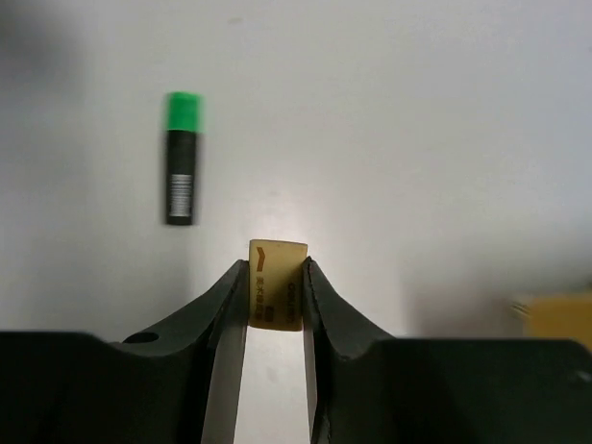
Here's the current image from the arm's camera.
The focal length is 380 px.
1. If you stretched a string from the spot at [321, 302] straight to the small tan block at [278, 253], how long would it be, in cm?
4.5
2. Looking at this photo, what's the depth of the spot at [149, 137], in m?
0.299
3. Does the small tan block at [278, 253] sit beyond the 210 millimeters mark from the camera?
no
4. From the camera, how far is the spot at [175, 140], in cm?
29.0
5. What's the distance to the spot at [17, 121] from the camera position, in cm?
27.6
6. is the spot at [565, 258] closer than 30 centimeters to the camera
no
